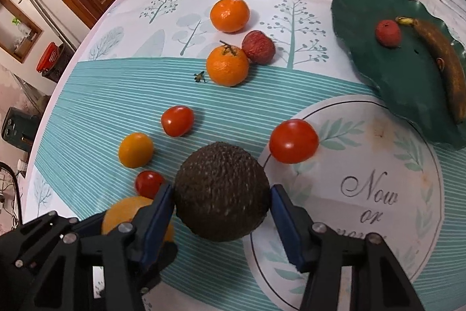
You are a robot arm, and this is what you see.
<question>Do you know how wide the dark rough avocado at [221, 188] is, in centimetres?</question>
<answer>5.8cm</answer>
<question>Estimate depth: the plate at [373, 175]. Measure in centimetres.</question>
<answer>12.8cm</answer>
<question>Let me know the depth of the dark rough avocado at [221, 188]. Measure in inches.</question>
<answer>4.1in</answer>
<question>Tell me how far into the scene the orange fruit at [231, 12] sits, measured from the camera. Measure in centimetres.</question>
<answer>18.9cm</answer>
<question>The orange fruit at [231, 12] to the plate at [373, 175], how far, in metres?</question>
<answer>0.212m</answer>
